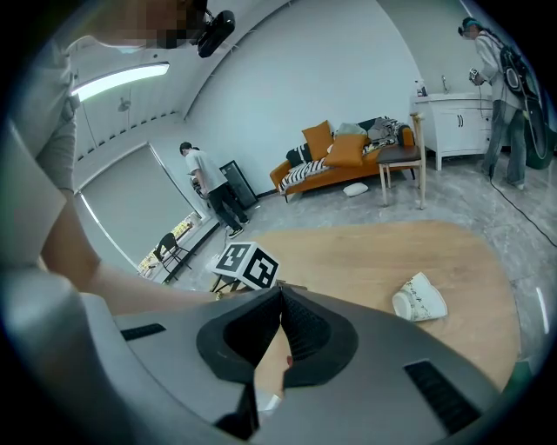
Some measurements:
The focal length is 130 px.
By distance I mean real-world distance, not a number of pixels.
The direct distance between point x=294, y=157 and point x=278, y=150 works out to 0.33 m.
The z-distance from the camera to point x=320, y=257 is 0.38 m.
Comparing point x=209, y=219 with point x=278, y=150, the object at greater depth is point x=209, y=219.
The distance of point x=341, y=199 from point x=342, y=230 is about 1.10 m.
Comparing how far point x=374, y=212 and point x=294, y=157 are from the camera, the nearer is point x=374, y=212.
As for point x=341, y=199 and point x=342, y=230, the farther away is point x=341, y=199.
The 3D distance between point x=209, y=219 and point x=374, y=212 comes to 3.02 m.
